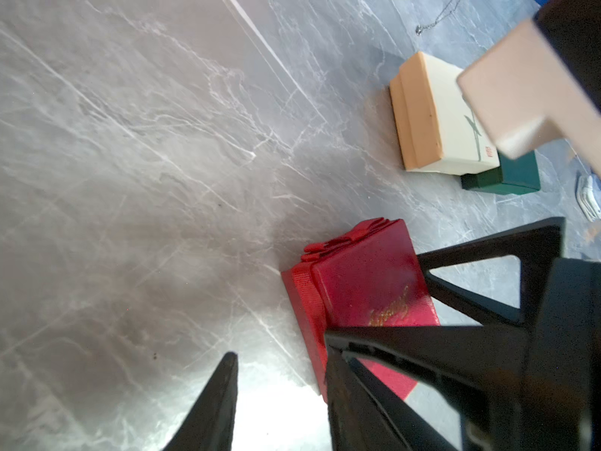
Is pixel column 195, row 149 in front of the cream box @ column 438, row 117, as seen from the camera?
Yes.
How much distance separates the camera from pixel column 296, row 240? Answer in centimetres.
16.9
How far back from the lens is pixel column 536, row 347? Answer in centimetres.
6.8
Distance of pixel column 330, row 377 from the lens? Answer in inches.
3.7
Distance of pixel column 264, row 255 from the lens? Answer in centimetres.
15.6
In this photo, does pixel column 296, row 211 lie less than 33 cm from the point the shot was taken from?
Yes.
